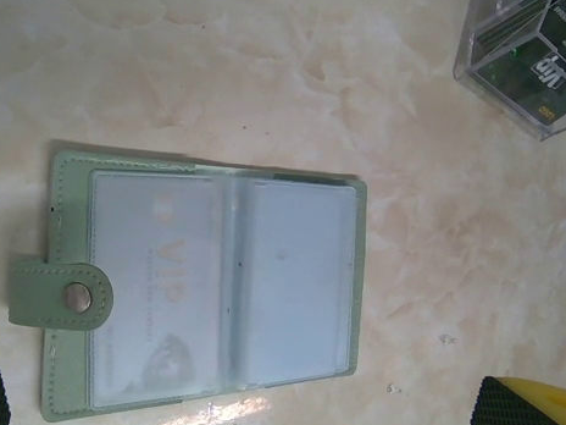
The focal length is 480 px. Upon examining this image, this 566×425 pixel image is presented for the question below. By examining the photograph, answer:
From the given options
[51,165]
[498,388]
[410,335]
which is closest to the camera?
[498,388]

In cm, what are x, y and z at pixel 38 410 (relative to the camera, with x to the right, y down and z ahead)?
(-9.4, 7.7, 17.5)

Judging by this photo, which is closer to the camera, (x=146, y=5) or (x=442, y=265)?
(x=146, y=5)

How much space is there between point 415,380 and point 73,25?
0.865 feet

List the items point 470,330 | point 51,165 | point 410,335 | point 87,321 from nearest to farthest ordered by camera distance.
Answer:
point 87,321, point 51,165, point 410,335, point 470,330

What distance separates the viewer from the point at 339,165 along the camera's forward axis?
0.257m

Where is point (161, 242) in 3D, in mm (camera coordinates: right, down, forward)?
(-51, 12, 197)

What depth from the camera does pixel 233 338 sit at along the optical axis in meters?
0.216

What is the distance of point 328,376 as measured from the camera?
24.9 cm

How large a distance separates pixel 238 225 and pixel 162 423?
9.3cm

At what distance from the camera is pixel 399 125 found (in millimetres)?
282

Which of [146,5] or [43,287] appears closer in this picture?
[43,287]

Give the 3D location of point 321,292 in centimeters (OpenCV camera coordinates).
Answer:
(1.9, 4.0, 24.1)

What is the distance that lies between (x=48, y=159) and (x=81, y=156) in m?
0.012

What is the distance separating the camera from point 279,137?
23.5cm

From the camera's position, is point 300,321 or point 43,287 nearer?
point 43,287

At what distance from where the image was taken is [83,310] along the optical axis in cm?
15.2

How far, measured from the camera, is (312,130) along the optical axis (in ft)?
0.808

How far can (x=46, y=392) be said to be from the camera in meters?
0.175

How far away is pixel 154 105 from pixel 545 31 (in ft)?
0.751

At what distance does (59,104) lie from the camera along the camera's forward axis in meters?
0.177

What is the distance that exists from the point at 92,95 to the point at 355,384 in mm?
201

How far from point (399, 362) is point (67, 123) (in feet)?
0.731
